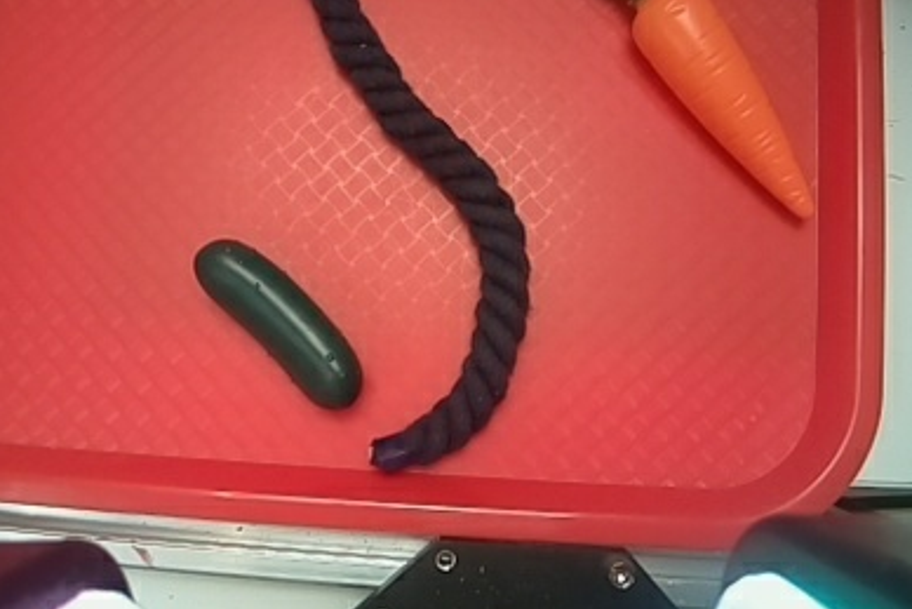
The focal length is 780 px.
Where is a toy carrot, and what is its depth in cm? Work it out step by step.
Position in the image: (715, 90)
Endpoints: (670, 91), (739, 45)
Span in the image = sqrt((739 - 670)^2 + (91 - 45)^2) = 83 px
Physical span: about 2.8 cm
Depth = focal length * physical span / span in the image = 780 * 2.8 / 83 = 26.3 cm
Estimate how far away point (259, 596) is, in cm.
28.5
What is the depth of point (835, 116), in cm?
28.4
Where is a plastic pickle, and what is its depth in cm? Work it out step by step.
Position in the image: (280, 325)
Endpoints: (209, 245), (356, 397)
Span in the image = sqrt((356 - 209)^2 + (397 - 245)^2) = 211 px
Physical span: about 7.5 cm
Depth = focal length * physical span / span in the image = 780 * 7.5 / 211 = 27.7 cm
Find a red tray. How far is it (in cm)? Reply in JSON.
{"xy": [45, 462], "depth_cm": 28.1}
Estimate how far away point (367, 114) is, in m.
0.296
